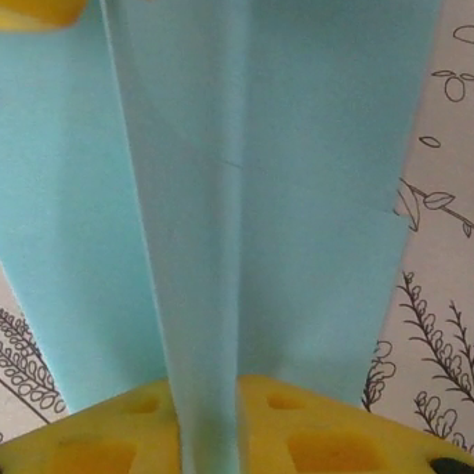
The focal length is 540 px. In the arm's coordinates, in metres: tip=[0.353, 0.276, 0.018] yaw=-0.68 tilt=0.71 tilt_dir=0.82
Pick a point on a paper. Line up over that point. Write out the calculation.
Paper: at (313, 101)
Going straight down, the gripper lands at: (212, 402)
Offset right in the picture ≈ 0.022 m
Offset up in the picture ≈ 0.057 m
Picture right, in the arm's axes = (cos(yaw), sin(yaw)) = (cos(-0.68), sin(-0.68)) = (0.778, -0.629)
Picture up, in the arm's axes = (-sin(yaw), cos(yaw)) = (0.629, 0.778)
Move = offset right · picture right + offset up · picture up = 0.022 · (0.778, -0.629) + 0.057 · (0.629, 0.778) = (0.053, 0.031) m
New position = tip + move = (0.353, 0.276) + (0.053, 0.031) = (0.406, 0.307) m
Distance to move = √(0.053² + 0.031²) = 0.061 m
Lined up before moving (within 0.02 m)? 0.061 ≥ 0.02, so no
